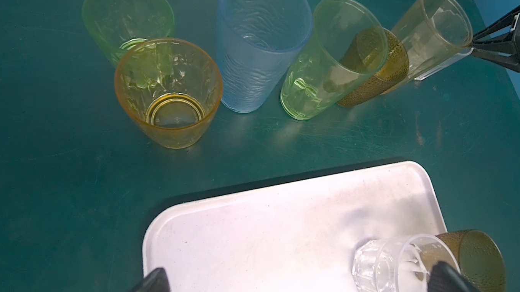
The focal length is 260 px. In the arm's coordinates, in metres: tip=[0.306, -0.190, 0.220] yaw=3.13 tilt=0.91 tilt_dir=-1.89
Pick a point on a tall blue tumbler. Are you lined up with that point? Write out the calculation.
Tall blue tumbler: pixel (258, 57)
Going straight down, the gripper lands at: (224, 256)
Gap right in the image ≈ -0.002 m
Gap up in the image ≈ 0.144 m
Image right, in the arm's axes = (cos(yaw), sin(yaw)) = (cos(3.13), sin(3.13)) = (-1.000, 0.012)
Image up, in the arm's axes = (-sin(yaw), cos(yaw)) = (-0.012, -1.000)
Move = gap right * image right + gap up * image up = -0.002 * (-1.000, 0.012) + 0.144 * (-0.012, -1.000) = (0.000, -0.144) m
Target = tip + move = (0.306, -0.190) + (0.000, -0.144) = (0.306, -0.334) m
Length of the move = sqrt(0.000^2 + (-0.144)^2) = 0.144 m
Lined up (within 0.02 m)? 0.144 >= 0.02, so no
